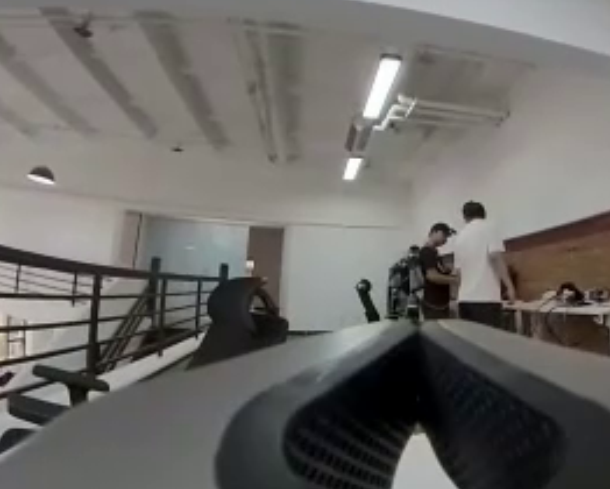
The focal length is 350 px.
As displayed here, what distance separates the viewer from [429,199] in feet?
16.350

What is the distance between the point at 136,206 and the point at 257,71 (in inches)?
125.12

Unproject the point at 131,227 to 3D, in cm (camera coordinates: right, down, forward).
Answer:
(-281.9, -19.5, 572.7)

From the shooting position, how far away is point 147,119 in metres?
5.191

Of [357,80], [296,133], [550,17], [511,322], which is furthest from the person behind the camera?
[296,133]

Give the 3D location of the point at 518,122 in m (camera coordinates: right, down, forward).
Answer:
(2.027, -1.115, 2.803)

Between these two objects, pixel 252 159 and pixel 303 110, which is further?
pixel 252 159

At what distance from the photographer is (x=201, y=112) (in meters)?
4.799

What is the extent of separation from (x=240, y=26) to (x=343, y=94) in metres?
1.585

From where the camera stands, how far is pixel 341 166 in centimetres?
556.4

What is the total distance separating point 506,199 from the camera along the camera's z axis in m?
3.074

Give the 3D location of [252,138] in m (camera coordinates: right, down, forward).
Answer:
(-0.891, -1.682, 5.609)

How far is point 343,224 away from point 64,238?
181.90 inches

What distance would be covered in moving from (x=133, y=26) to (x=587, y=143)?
169.04 inches

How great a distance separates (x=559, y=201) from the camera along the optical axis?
7.672 ft

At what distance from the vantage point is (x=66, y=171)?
5.535m

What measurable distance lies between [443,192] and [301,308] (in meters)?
2.659

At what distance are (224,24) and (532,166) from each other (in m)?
3.243

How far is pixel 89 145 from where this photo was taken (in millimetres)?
5617

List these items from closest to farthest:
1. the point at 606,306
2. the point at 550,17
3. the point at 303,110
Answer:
the point at 550,17 → the point at 606,306 → the point at 303,110

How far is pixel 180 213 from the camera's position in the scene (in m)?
5.546

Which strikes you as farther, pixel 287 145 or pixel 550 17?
pixel 287 145
